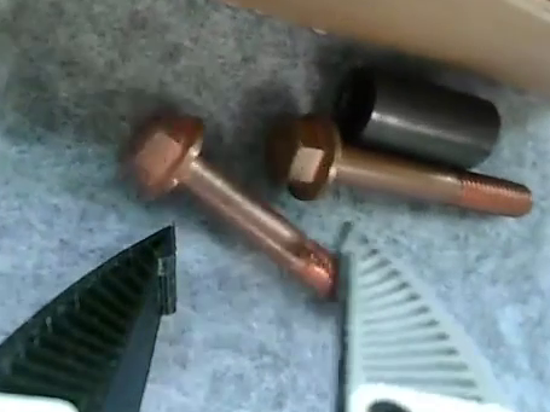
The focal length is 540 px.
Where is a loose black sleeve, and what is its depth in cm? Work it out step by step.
Position in the image: (422, 119)
Endpoints: (337, 98), (498, 137)
Apparent size = √((498 - 337)² + (137 - 98)²) = 166 px
True size ≈ 3.6 cm
Depth = focal length × true size / apparent size = 540 × 3.6 / 166 = 11.7 cm
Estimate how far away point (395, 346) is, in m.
0.089
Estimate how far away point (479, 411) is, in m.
0.074
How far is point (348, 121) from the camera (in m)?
0.121
